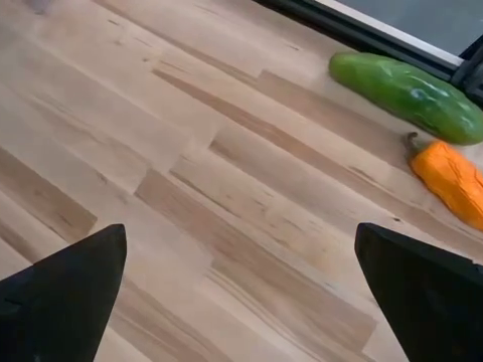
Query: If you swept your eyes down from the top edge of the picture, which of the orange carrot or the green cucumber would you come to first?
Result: the green cucumber
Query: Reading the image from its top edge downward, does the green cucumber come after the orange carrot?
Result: no
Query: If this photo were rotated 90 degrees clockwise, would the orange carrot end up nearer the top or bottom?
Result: bottom
